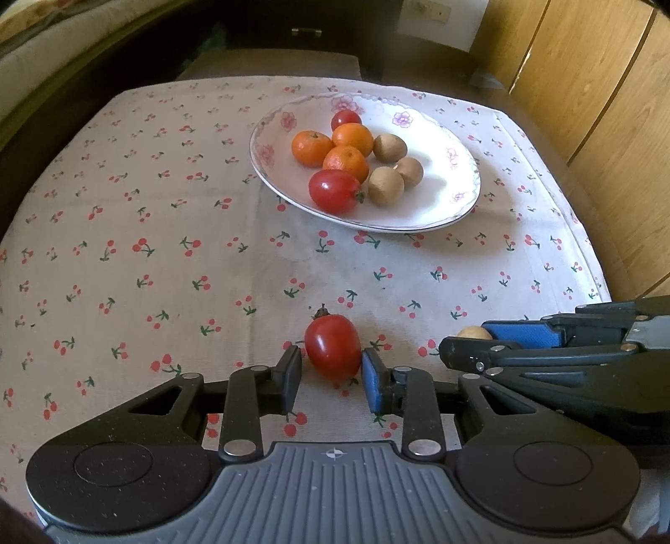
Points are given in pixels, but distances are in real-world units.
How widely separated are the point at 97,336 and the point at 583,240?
43.5cm

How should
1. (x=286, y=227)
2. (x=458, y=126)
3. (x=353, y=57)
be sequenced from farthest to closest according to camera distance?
(x=353, y=57)
(x=458, y=126)
(x=286, y=227)

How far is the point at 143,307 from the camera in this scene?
0.17 metres

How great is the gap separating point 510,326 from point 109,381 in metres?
0.24

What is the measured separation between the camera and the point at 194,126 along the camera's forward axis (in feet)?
0.88

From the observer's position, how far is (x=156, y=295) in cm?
17.5

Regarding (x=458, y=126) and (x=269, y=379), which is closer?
(x=269, y=379)

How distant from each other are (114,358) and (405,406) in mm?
167

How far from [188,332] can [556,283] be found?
0.938ft

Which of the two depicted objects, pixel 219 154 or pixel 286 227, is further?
pixel 219 154

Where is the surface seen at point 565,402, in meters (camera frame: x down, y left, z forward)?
(0.036, -0.069, 0.070)

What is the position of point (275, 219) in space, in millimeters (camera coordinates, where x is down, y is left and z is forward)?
(-45, 42, 217)

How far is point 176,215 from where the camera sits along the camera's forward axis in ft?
0.68

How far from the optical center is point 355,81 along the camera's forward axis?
34.3cm

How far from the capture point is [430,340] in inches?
7.35

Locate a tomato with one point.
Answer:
(332, 350)

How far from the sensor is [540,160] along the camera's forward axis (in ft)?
1.06

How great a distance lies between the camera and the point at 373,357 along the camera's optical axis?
0.13 m
